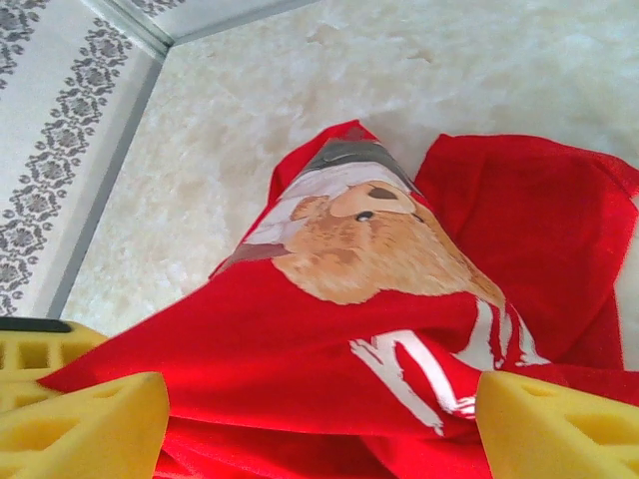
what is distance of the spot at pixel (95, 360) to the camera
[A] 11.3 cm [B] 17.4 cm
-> [A]
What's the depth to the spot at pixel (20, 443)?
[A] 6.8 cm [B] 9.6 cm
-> [A]
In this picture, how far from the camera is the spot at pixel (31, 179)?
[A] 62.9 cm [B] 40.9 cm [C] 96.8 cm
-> [A]
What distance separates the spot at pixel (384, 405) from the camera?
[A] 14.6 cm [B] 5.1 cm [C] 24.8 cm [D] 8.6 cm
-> [A]
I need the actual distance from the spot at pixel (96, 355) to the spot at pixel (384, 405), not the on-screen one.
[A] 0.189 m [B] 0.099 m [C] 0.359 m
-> [B]
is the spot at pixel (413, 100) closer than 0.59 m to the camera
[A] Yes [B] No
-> [A]
